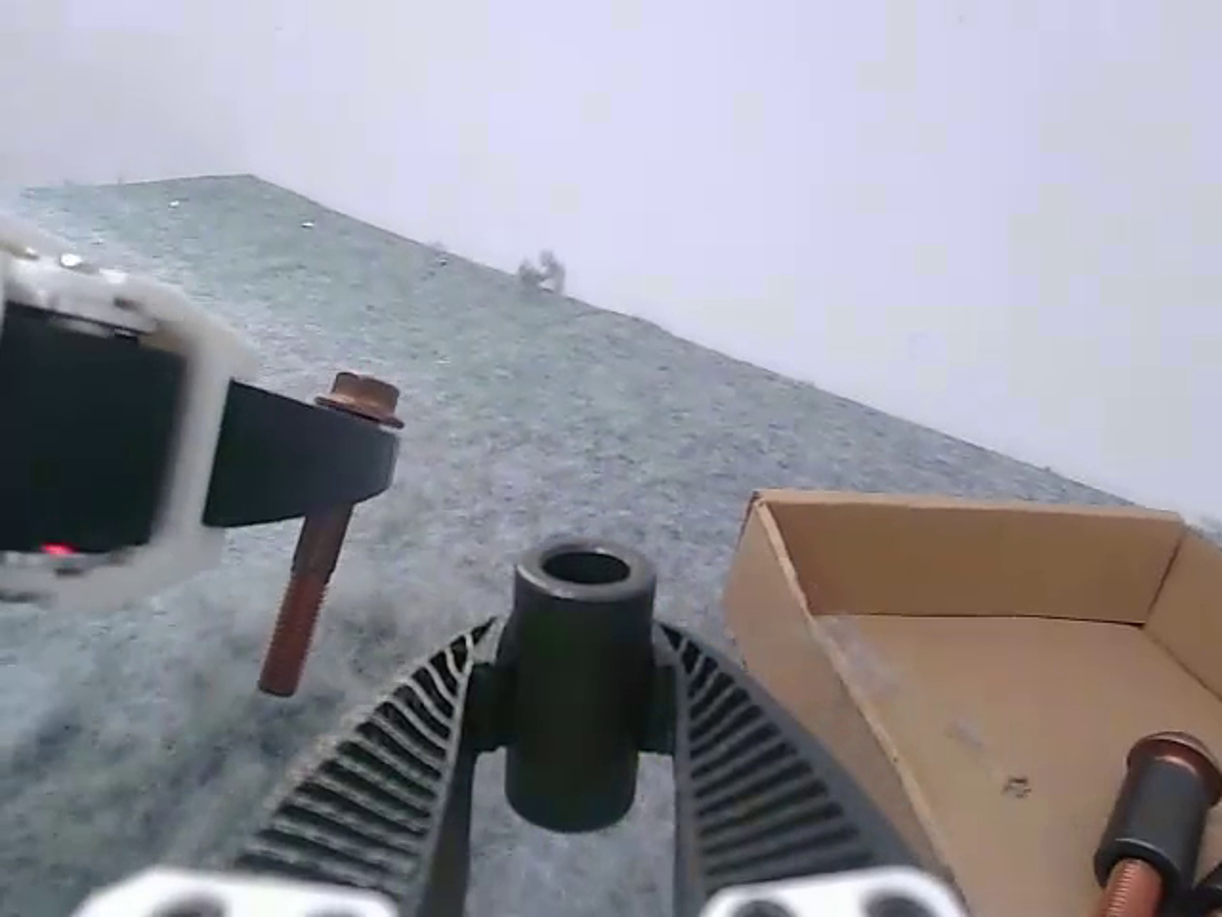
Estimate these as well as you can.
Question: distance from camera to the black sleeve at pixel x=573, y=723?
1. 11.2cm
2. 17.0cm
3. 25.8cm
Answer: 1. 11.2cm

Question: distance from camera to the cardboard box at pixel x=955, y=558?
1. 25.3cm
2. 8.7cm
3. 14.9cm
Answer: 1. 25.3cm

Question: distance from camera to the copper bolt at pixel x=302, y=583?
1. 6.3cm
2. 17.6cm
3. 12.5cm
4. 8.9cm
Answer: 2. 17.6cm

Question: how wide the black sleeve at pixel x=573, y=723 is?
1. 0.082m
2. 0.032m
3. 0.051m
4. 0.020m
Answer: 4. 0.020m

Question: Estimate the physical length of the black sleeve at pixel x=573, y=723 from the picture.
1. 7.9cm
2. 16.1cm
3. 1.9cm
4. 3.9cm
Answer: 4. 3.9cm

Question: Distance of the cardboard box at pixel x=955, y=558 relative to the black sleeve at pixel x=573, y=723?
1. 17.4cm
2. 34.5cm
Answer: 1. 17.4cm

